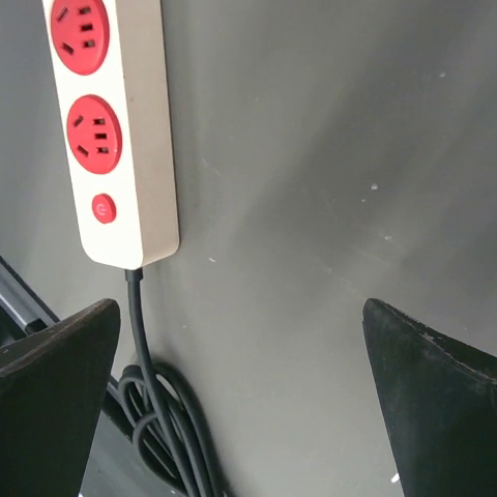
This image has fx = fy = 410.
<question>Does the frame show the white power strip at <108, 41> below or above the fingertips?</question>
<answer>above</answer>
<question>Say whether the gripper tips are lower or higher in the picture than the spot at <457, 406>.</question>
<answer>higher</answer>
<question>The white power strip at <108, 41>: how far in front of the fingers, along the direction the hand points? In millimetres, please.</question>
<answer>99 millimetres</answer>
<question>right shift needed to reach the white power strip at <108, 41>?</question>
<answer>no</answer>
